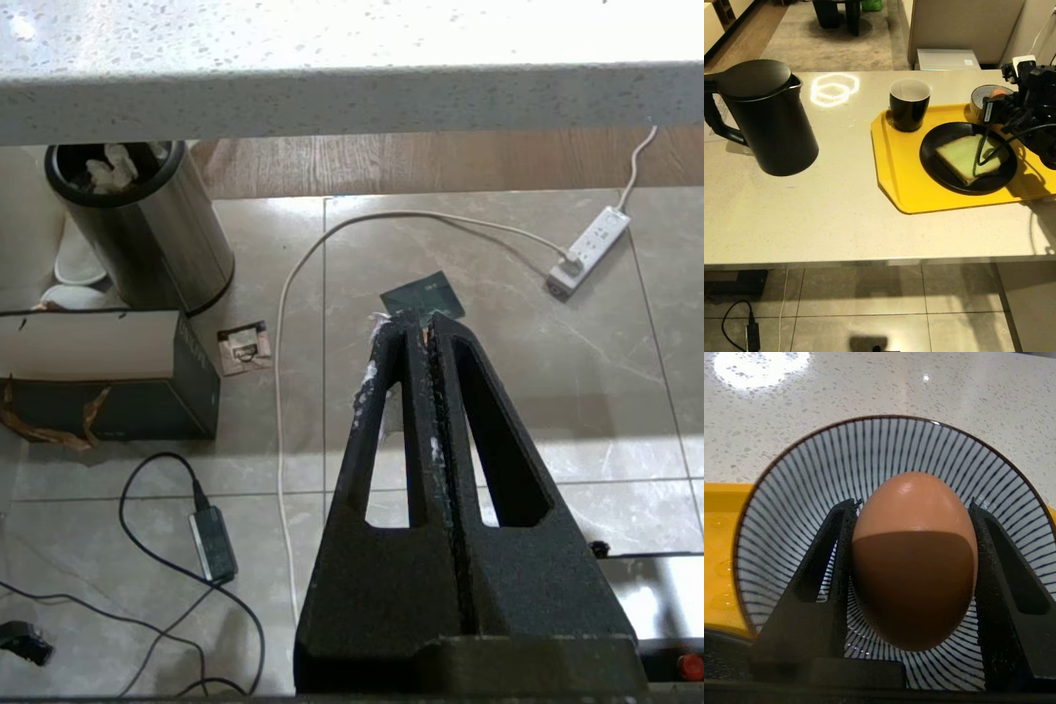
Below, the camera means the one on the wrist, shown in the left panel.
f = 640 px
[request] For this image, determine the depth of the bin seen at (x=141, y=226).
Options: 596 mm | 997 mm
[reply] 997 mm
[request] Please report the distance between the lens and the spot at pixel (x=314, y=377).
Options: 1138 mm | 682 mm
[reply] 1138 mm
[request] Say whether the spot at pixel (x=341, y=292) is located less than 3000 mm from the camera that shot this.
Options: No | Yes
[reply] Yes
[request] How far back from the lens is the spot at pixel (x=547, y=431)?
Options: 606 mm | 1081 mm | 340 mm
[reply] 1081 mm
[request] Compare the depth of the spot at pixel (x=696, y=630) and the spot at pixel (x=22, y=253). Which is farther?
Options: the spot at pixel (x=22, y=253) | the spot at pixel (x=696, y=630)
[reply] the spot at pixel (x=22, y=253)
